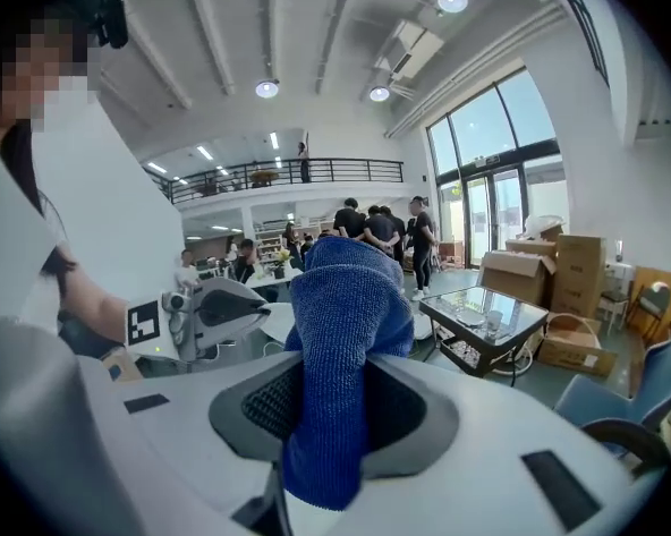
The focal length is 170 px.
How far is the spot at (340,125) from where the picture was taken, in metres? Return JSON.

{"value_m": 4.652}

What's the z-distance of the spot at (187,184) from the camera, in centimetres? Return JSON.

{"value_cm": 424.5}

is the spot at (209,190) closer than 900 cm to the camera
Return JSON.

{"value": true}

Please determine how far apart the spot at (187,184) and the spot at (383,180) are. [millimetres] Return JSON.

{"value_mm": 6545}

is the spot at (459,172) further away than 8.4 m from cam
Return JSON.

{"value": false}

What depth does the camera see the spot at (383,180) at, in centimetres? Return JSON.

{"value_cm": 522.0}

